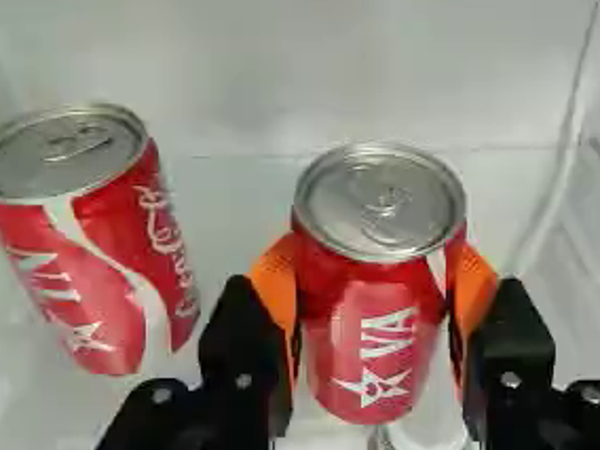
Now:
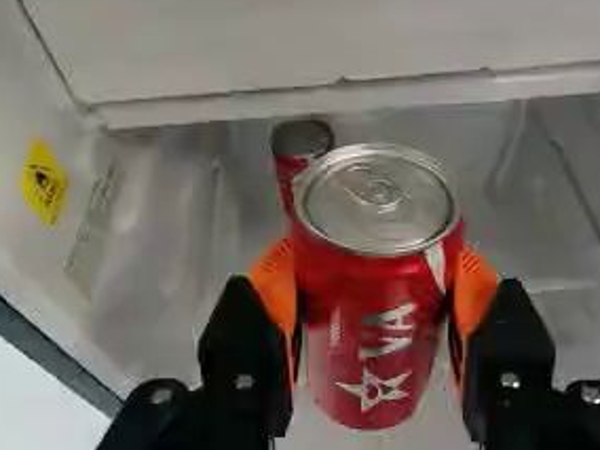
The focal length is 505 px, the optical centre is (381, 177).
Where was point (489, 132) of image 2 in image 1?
[512, 185]
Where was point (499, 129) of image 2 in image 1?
[531, 182]
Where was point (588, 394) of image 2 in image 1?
on the gripper
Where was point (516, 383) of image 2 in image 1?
on the gripper
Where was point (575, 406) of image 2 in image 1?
on the gripper
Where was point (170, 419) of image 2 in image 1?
on the gripper
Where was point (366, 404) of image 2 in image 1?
moved
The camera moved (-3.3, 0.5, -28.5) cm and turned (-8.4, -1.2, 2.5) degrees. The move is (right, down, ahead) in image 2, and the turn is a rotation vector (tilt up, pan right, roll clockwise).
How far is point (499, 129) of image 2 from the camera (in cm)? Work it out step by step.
Same point in image 1: (531, 182)
Lens distortion: small
Without the rotation = (531, 182) rotated by (8.4, 1.2, -2.5) degrees = (543, 100)
Disparity in x = 543 - 499 = 44 px
Pixels from centre = 543 - 381 = 162 px
Depth = (focal length * move right - pixels from centre * move ahead) / disparity = (505 * (-3.3) - 162 * (-28.5)) / 44 = (-1666.5 - (-4617)) / 44 = 2950.5 / 44 = 67.1 cm
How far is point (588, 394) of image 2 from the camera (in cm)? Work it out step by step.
Same point in image 1: it moves with the camera, so can't triangulate
Estimated depth ~ 12.4 cm
